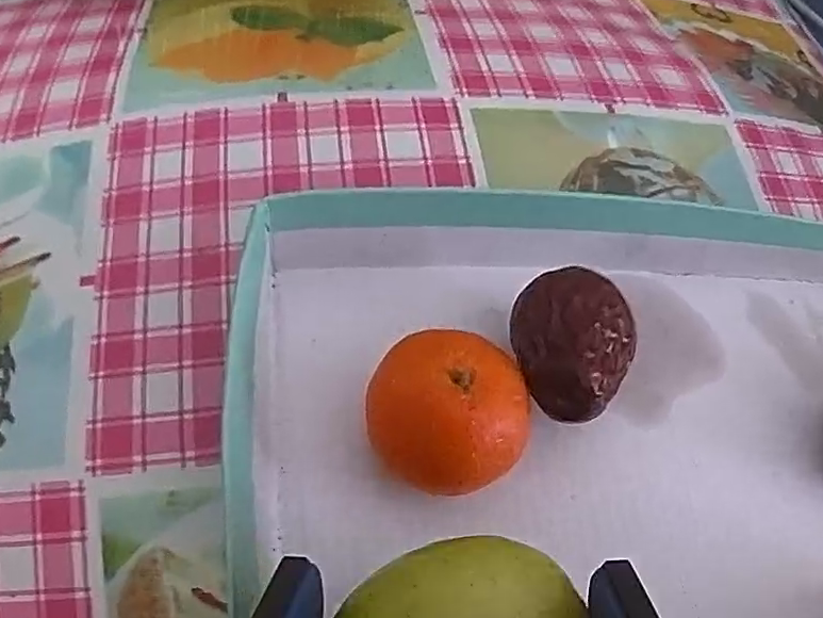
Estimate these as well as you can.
### The white tray at 711,478 stays where it is. Does the orange at 445,396 need to be moved left or right to reach it?
[A] right [B] left
[A]

### With the gripper fingers opening to 50 millimetres, is the orange at 445,396 too wide to fit between them?
[A] No [B] Yes
[A]

